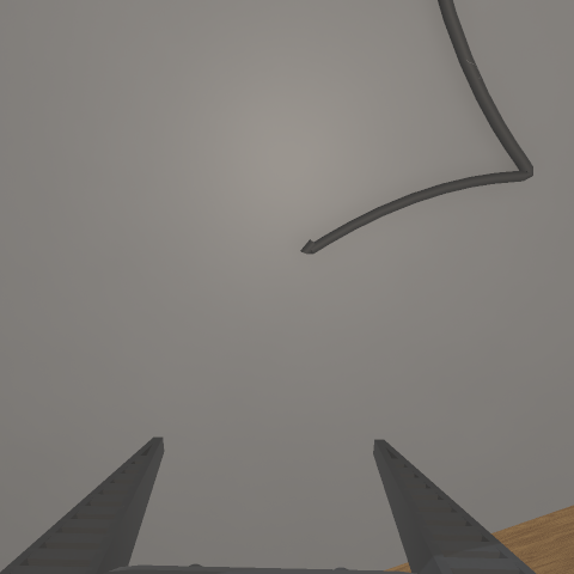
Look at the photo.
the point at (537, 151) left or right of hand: right
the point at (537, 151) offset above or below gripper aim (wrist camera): 0.123 m up
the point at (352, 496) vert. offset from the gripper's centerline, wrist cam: 0.088 m down
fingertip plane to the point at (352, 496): 0.059 m
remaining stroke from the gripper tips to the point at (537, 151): 0.059 m
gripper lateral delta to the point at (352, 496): 0.056 m right
